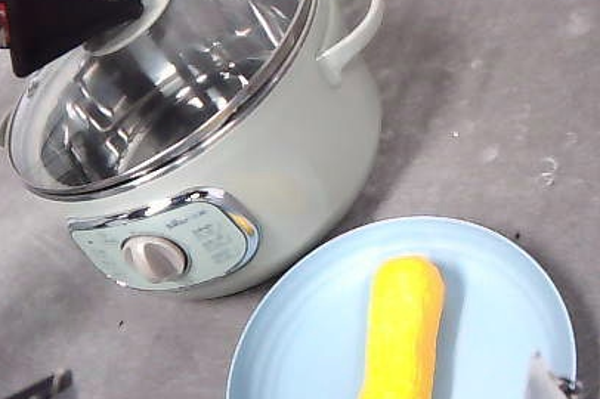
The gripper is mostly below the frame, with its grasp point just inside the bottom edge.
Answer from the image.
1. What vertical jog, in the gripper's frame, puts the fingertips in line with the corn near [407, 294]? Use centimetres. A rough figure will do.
down: 8 centimetres
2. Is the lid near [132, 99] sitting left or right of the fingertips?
left
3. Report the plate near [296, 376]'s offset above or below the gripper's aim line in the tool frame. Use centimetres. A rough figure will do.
down: 14 centimetres
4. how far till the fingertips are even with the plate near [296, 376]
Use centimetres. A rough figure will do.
24 centimetres
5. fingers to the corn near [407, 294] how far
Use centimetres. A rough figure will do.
24 centimetres
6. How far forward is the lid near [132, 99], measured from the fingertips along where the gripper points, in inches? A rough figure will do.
17 inches
